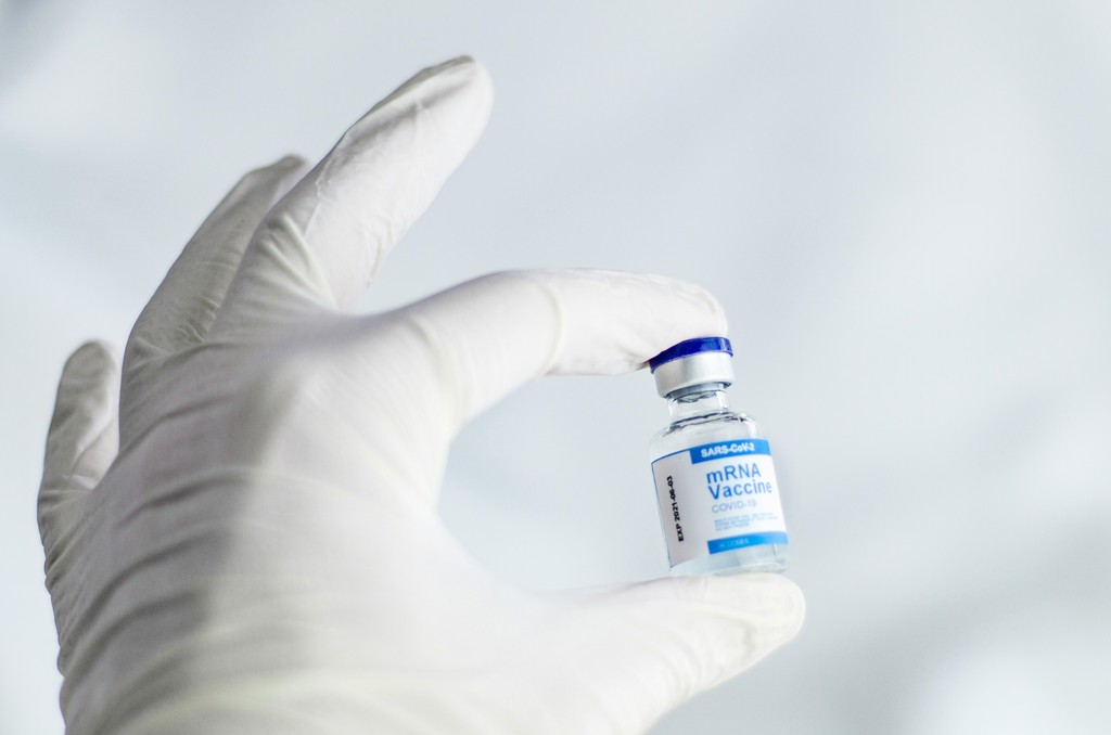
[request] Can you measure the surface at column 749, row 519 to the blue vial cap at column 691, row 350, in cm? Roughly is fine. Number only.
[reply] 3
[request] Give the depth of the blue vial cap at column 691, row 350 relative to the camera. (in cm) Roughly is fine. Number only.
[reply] 24
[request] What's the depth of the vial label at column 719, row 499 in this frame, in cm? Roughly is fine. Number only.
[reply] 23
